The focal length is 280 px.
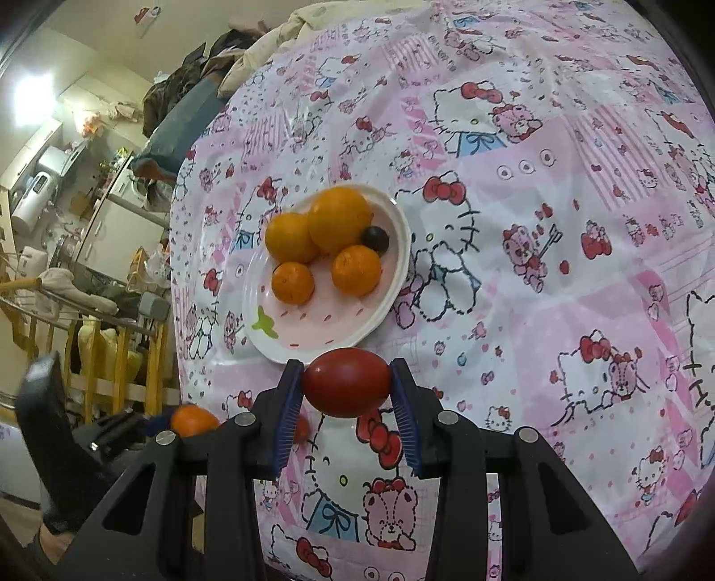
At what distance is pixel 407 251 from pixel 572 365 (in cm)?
15.0

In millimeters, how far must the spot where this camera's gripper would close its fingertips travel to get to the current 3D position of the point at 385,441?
96

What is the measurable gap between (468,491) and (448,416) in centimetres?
3.1

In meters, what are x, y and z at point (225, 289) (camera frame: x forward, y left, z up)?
(0.341, 0.159, 0.011)

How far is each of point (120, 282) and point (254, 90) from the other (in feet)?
7.020

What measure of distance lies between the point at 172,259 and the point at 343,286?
416 millimetres

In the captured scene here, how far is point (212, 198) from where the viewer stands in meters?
0.457

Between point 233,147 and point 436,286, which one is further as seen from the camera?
point 233,147

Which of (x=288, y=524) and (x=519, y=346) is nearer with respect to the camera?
(x=519, y=346)

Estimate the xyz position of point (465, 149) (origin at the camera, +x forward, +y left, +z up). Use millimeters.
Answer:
(219, -114, 142)

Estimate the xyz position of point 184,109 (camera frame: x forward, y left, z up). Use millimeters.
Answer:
(488, 411, 478)

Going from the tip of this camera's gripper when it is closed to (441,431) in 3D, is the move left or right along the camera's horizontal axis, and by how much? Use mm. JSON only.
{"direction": "right", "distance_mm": 27}

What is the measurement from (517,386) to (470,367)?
3.6cm

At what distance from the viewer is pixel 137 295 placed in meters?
1.761

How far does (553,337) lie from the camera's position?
14.6cm

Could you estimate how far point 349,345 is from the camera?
0.209 metres

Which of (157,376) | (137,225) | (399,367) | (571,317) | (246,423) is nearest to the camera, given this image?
(246,423)

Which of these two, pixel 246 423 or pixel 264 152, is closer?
pixel 246 423

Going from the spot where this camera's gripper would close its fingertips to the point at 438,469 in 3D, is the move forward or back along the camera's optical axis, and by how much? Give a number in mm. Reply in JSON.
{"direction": "back", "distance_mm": 66}

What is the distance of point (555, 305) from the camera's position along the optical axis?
0.514ft

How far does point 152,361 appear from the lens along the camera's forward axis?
124.9 centimetres

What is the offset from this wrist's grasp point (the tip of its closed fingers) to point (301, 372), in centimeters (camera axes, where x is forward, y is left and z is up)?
(-1.7, 2.0, 0.5)

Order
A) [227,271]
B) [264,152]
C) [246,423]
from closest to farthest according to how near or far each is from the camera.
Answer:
[246,423] → [227,271] → [264,152]

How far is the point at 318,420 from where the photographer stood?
0.761 feet

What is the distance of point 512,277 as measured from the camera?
17.9 centimetres

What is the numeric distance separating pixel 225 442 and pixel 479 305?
174 mm

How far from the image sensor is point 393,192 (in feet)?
0.843
